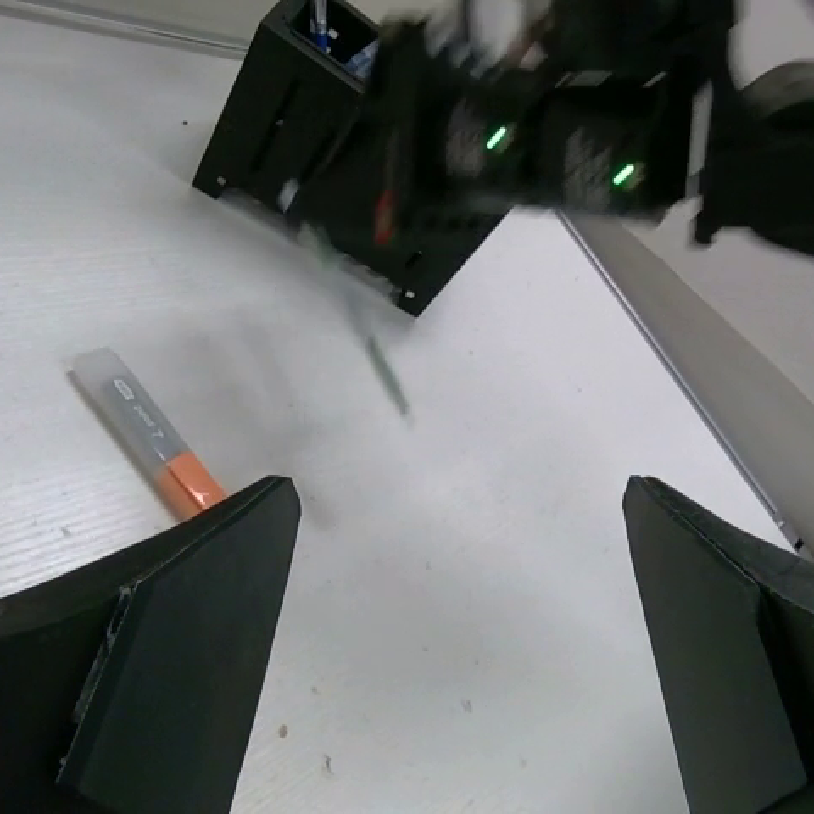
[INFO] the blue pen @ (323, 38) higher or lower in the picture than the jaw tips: Higher.
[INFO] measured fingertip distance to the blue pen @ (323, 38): 16 in.
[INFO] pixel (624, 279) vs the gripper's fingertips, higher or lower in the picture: Higher.
